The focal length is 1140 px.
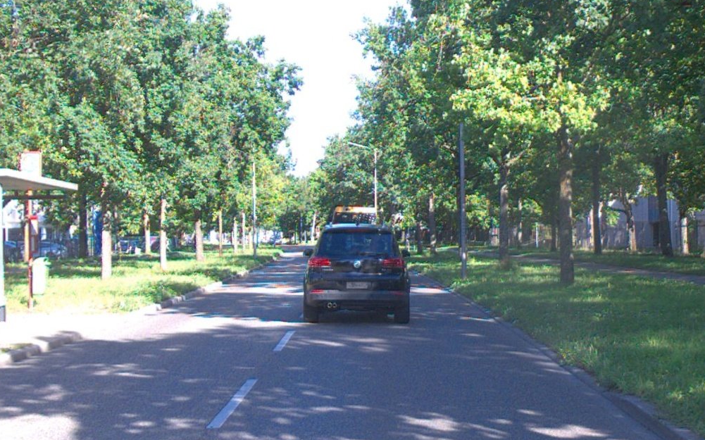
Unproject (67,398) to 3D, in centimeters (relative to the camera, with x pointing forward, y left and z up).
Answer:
(1152, 283, -170)

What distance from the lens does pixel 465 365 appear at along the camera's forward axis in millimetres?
13392

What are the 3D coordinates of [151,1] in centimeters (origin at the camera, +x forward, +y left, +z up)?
(3273, 571, 591)

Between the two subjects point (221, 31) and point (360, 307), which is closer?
point (360, 307)

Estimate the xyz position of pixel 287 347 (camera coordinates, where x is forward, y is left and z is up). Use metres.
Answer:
(15.65, 0.89, -1.66)

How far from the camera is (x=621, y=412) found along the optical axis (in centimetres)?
992

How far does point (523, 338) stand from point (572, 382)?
5.01 metres

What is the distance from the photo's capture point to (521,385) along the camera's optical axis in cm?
1155

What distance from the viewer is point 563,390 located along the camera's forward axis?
11.3 m

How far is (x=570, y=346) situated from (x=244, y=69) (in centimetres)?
4363

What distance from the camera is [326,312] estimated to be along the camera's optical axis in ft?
61.9

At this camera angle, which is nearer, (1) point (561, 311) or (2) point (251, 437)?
(2) point (251, 437)

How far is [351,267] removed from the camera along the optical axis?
18509 millimetres

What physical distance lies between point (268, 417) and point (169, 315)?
14911 millimetres

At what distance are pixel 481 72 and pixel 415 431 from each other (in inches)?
633

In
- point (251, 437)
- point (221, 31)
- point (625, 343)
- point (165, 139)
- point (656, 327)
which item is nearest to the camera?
point (251, 437)

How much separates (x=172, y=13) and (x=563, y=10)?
2113cm

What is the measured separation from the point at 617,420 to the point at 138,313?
629 inches

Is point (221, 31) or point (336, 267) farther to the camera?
point (221, 31)

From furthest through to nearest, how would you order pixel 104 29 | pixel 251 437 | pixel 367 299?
1. pixel 104 29
2. pixel 367 299
3. pixel 251 437

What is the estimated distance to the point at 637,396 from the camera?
10161 millimetres

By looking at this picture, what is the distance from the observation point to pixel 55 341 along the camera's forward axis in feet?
58.2

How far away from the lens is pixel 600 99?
25.6 m
